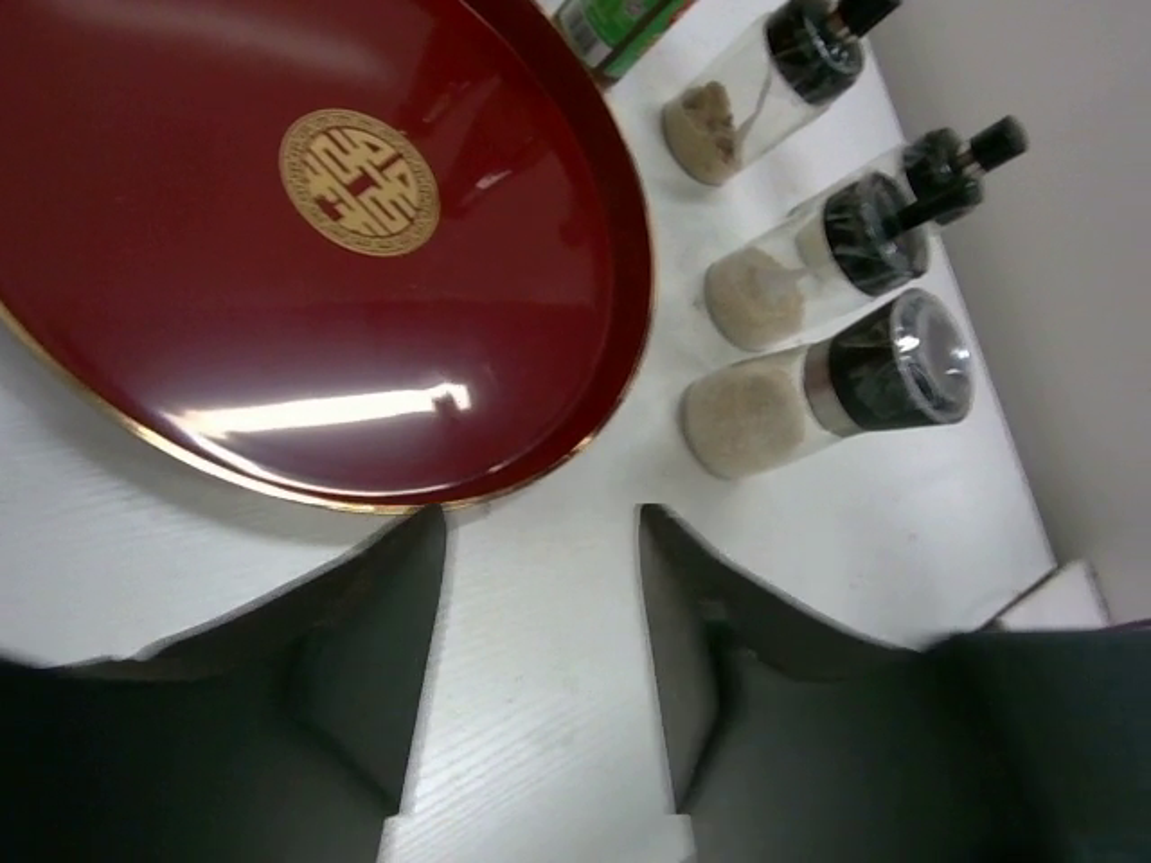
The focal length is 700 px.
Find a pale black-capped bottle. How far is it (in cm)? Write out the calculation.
Pixel: (820, 265)
Edge pixels: (717, 324), (974, 180)
Apparent size = sqrt((974 - 717)**2 + (324 - 180)**2) = 295 px
Physical size ~ 15.0 cm
Depth = focal length * physical size / apparent size = 700 * 15.0 / 295 = 35.6 cm
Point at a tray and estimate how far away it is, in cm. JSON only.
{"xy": [330, 241], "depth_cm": 29.2}
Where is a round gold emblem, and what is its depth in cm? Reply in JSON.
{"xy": [356, 178], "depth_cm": 30.6}
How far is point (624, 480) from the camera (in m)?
0.360
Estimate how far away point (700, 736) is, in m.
0.081
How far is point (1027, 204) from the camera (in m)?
0.653
